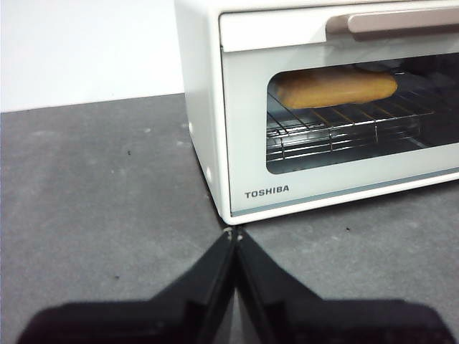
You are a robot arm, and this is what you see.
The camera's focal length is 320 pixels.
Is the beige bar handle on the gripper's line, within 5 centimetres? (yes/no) no
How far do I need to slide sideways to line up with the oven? 8.4 centimetres right
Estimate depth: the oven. 31.4 centimetres
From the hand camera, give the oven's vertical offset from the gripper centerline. 2.3 centimetres up
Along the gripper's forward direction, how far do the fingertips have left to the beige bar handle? 12.2 centimetres
